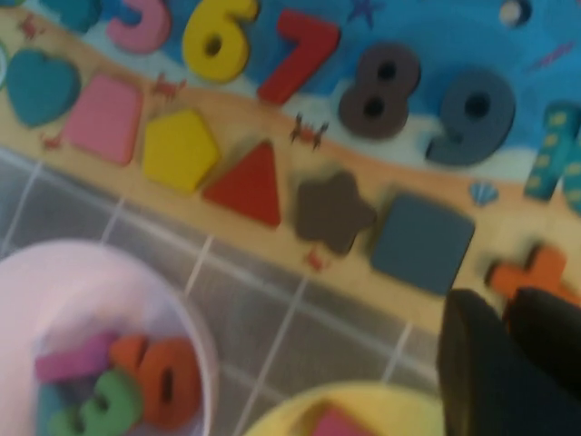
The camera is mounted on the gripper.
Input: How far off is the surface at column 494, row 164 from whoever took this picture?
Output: I'd estimate 22.7 cm.
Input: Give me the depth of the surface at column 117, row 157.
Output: Depth: 26.7 cm.
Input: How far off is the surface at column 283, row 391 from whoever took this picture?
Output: About 24.4 cm from the camera.
